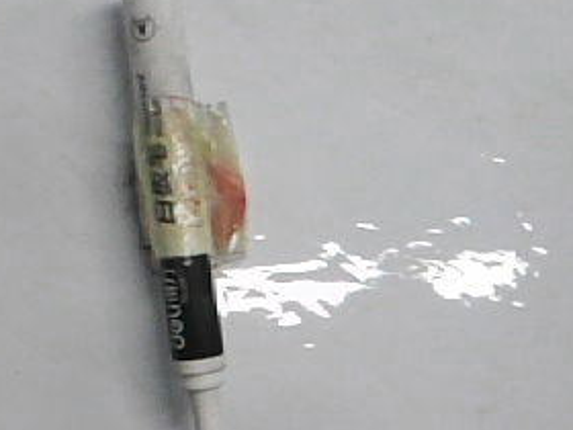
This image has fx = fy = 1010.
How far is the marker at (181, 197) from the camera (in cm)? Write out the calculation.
True span ≈ 1.8 cm
Endpoints: (141, 203), (208, 194)
Span in pixels = √((208 - 141)² + (203 - 194)²) = 68 px
Depth = focal length · true span / span in pixels = 1010 · 1.8 / 68 = 26.7 cm
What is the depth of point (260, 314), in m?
0.292
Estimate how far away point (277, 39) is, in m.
0.284
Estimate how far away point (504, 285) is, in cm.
30.3
